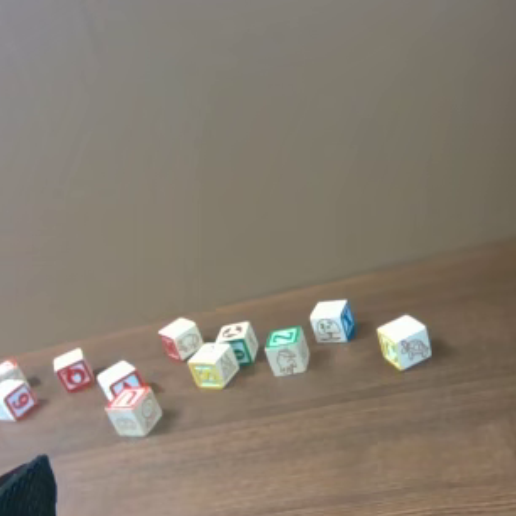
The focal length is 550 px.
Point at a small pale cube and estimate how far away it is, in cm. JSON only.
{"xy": [403, 334], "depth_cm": 43.9}
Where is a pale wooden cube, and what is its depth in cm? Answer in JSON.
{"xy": [134, 412], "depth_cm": 44.9}
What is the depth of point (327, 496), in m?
0.34
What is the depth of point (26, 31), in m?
0.53
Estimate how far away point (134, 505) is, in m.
0.39
